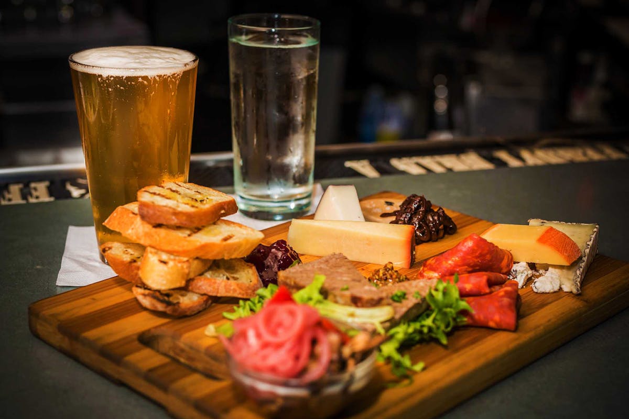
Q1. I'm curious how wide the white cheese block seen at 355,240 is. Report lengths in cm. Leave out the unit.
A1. 2.6

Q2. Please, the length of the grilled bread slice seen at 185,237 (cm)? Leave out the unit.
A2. 9.4

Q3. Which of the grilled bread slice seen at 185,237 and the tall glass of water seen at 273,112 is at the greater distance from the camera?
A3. tall glass of water

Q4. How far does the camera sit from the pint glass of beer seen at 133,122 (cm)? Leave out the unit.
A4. 69.1

